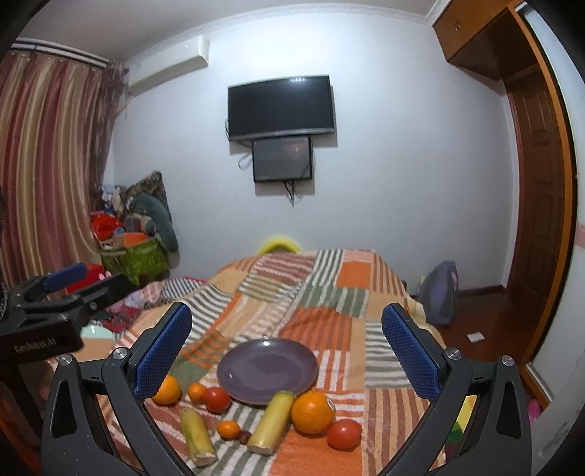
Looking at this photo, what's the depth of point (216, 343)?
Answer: I'd say 48 cm.
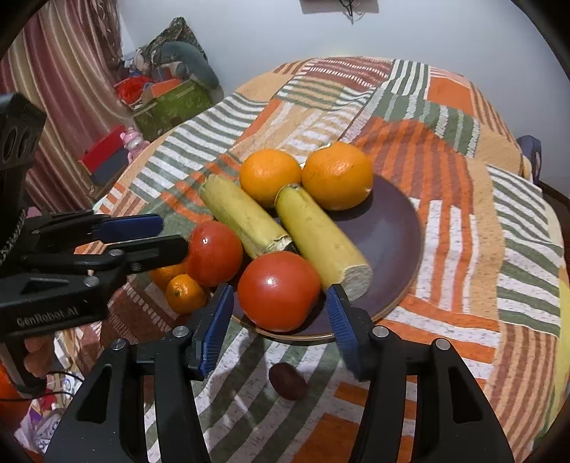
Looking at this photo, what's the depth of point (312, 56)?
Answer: I'd say 95 cm.
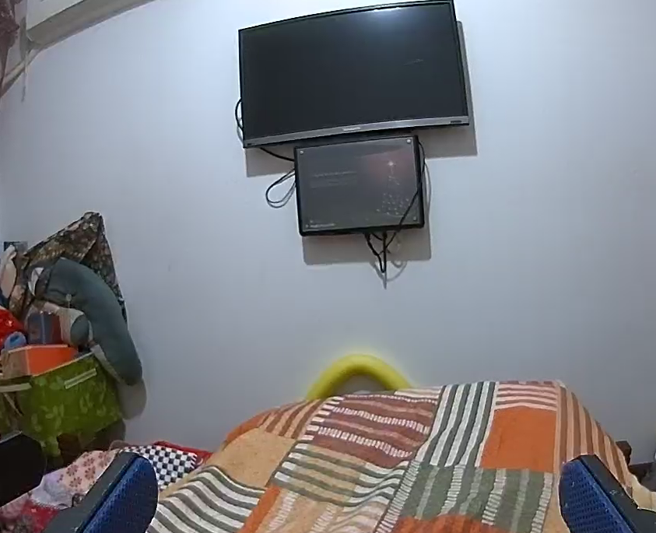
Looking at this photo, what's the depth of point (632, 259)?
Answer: I'd say 135 cm.
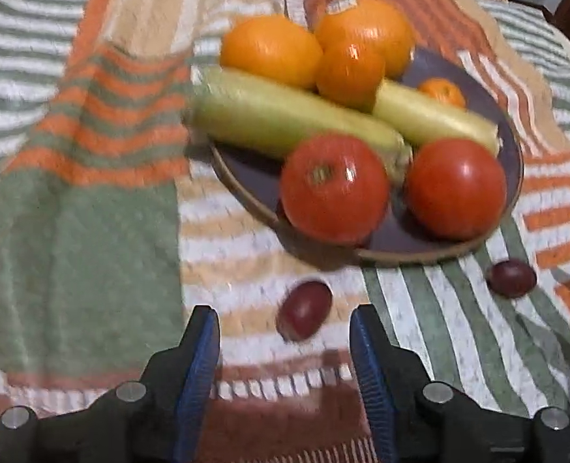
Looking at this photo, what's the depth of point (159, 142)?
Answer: I'd say 21 cm.
